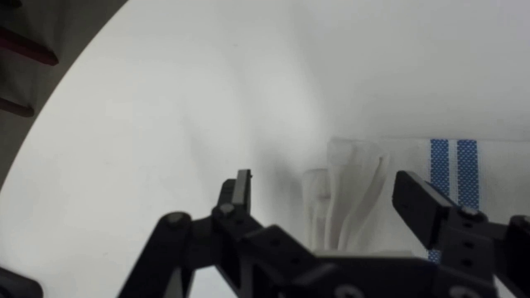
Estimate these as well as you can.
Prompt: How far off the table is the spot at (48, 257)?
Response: Approx. 0.000 m

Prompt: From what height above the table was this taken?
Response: Approx. 0.207 m

